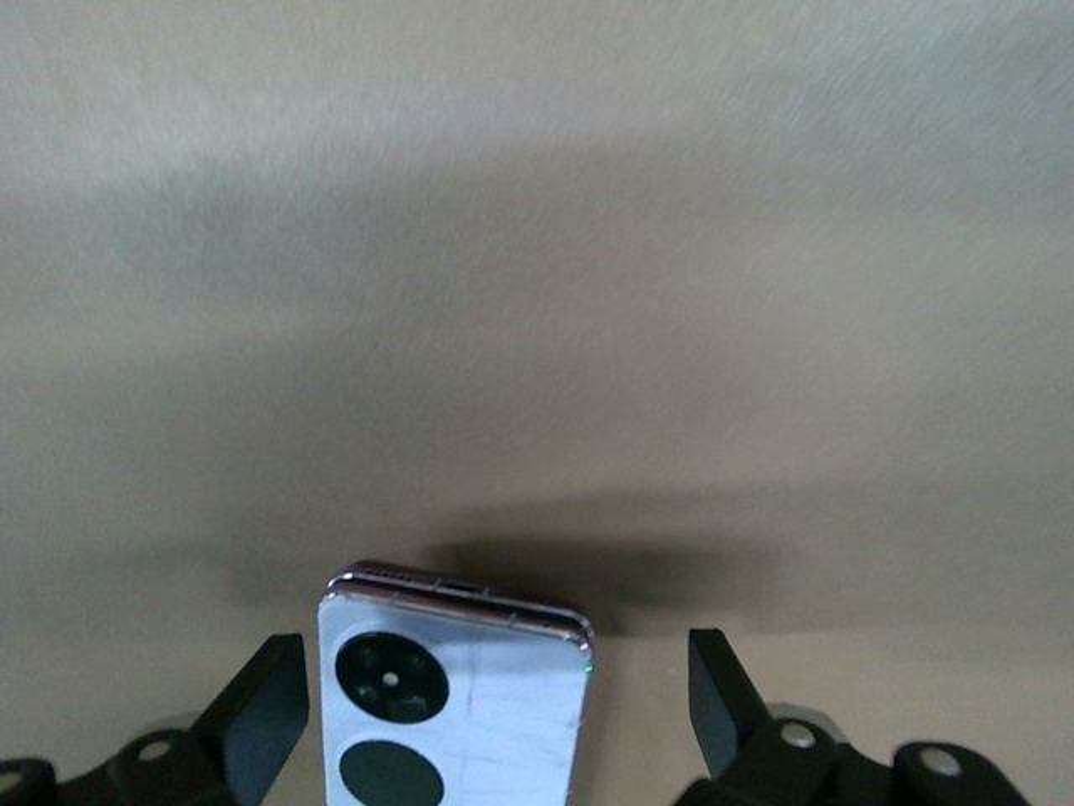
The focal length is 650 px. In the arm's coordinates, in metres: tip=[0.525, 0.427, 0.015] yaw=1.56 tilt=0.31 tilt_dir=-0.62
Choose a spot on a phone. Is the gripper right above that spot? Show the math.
Phone: at (452, 706)
Going straight down, the gripper lands at: (500, 633)
Error right in the picture ≈ -0.015 m
Error up in the picture ≈ -0.025 m
Picture right, in the arm's axes = (cos(yaw), sin(yaw)) = (cos(1.56), sin(1.56)) = (0.011, 1.000)
Picture up, in the arm's axes = (-sin(yaw), cos(yaw)) = (-1.000, 0.011)
Move = error right × picture right + error up × picture up = -0.015 × (0.011, 1.000) + (-0.025) × (-1.000, 0.011) = (0.025, -0.015) m
New position = tip + move = (0.525, 0.427) + (0.025, -0.015) = (0.550, 0.412) m
Length of the move = √(0.025² + (-0.015)²) = 0.029 m
Lined up (within 0.02 m)? 0.029 ≥ 0.02, so no
